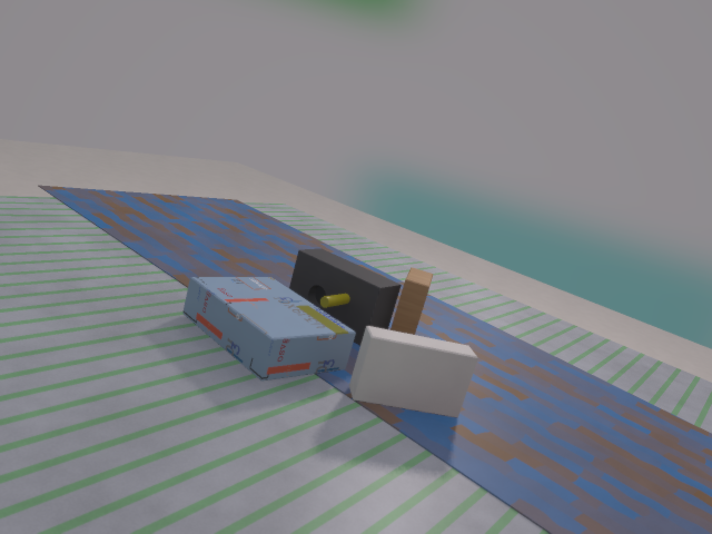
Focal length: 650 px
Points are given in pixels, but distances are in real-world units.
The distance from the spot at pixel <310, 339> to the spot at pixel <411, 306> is 4.1 inches.
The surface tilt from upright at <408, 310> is 0 deg.
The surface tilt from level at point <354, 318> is 90 deg.
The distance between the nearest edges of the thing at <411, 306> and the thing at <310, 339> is 2.4 inches.
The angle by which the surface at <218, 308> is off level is 89 deg.
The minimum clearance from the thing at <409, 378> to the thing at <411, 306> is 2.8 inches.
